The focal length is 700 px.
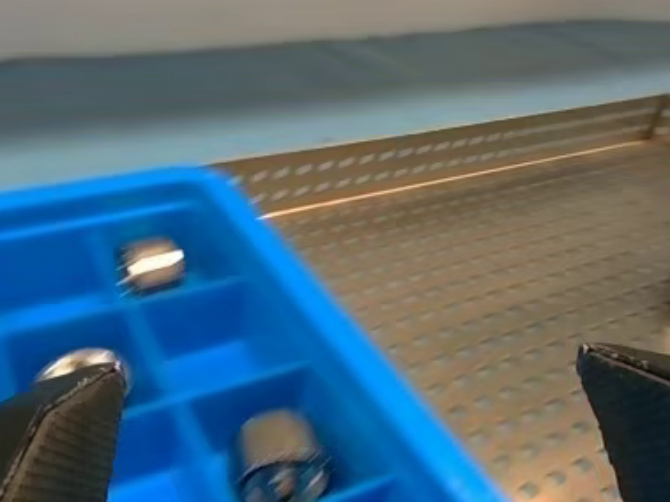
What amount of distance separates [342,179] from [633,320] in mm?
192

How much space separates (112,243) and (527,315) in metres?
0.219

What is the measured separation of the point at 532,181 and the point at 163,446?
13.77 inches

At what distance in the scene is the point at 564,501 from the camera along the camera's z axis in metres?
0.278

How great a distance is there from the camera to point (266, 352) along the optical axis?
30.4 centimetres

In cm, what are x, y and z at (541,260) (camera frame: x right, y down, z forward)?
(12.4, 0.6, 42.5)

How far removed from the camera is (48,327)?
0.266 m

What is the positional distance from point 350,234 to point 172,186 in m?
0.122

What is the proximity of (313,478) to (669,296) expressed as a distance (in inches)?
10.51

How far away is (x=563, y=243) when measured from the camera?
44.5 centimetres

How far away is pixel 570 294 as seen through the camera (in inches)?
15.77

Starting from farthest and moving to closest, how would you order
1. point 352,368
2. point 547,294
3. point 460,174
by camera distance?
point 460,174, point 547,294, point 352,368

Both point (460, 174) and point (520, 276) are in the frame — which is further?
point (460, 174)

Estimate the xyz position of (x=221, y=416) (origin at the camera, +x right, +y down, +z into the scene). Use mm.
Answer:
(-43, 63, 259)

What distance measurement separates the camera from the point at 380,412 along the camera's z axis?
234 mm

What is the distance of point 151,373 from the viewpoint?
269 millimetres

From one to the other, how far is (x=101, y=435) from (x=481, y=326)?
0.295 metres

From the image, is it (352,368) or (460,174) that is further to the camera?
(460,174)

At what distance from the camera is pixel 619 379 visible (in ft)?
0.312

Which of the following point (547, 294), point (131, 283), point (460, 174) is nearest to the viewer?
point (131, 283)

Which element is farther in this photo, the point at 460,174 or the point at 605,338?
the point at 460,174

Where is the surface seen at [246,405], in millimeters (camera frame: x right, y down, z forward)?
(-34, 60, 263)

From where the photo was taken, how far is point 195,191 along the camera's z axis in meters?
0.348
